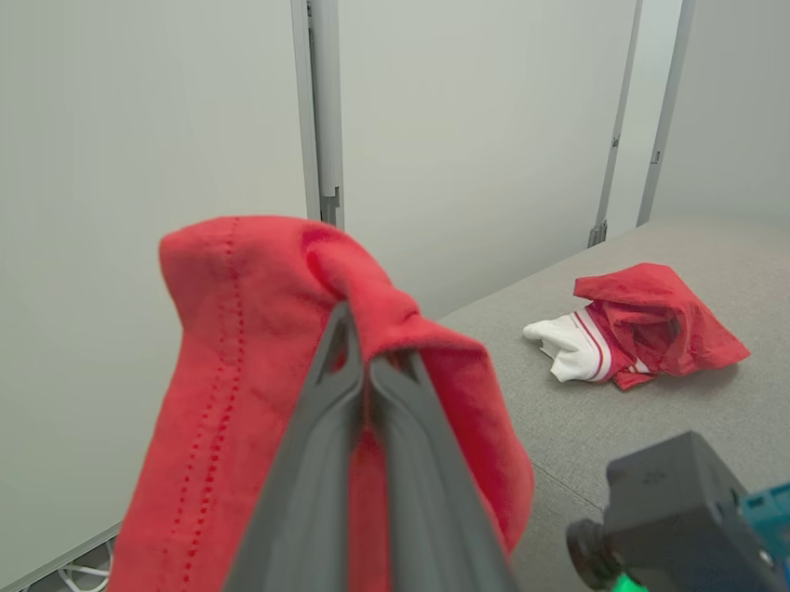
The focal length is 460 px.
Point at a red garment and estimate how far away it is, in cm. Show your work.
Pixel: (662, 327)
Edges: (648, 263), (673, 374)
Apparent span = √((673 - 648)² + (374 - 263)²) = 114 px
Real span ≈ 12.3 cm
Distance = focal length × real span / apparent span = 460 × 12.3 / 114 = 49.6 cm
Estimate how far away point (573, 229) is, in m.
1.361
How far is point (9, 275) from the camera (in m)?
0.488
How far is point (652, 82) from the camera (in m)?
1.216
